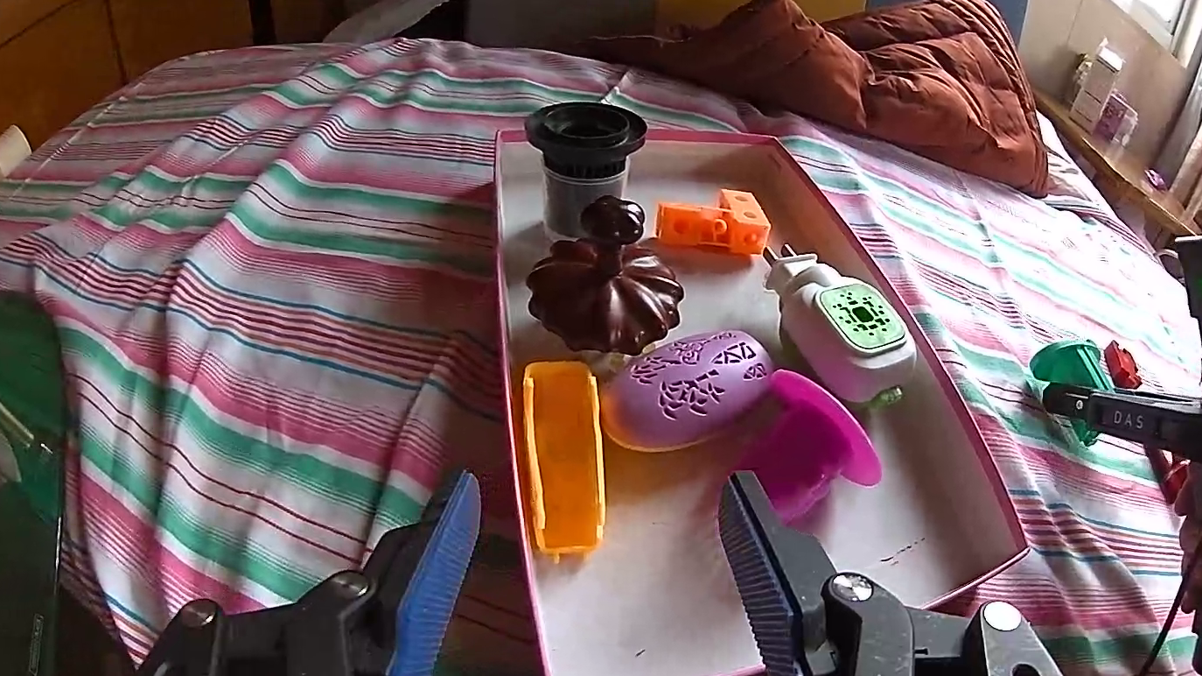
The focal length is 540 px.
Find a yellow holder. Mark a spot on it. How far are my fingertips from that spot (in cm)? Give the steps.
Where the fingertips would meet: at (595, 479), depth ≈ 13.1 cm
Yellow holder: at (562, 454), depth ≈ 18.0 cm
Forward = object depth - fingertip depth = 18.0 - 13.1 = 4.9 cm
Right of the fingertips ≈ -1.1 cm
Down from the fingertips ≈ 0.5 cm
Total distance = sqrt(forward^2 + right^2 + down^2) = sqrt(4.9^2 + (-1.1)^2 + 0.5^2) = 5.0 cm
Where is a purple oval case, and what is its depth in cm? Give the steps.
Position in the image: (689, 384)
Edges: (663, 345), (710, 435)
Size in the image = sqrt((710 - 663)^2 + (435 - 345)^2) = 102 px
Physical size ≈ 3.9 cm
Depth = focal length * physical size / size in the image = 540 * 3.9 / 102 = 20.6 cm
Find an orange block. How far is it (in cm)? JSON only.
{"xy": [714, 224], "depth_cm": 27.2}
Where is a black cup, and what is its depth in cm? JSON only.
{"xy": [586, 154], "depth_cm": 23.2}
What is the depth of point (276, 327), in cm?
23.3
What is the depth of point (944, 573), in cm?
17.0
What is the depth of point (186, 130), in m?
0.38
